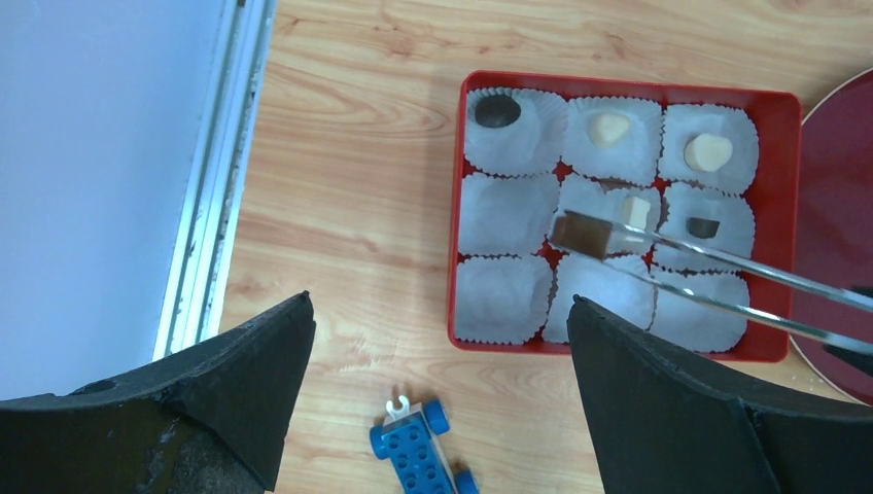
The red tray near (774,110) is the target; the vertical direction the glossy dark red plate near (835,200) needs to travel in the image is up.
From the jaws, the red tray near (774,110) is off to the right as seen in the photo.
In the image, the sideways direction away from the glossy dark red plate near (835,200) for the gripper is left.
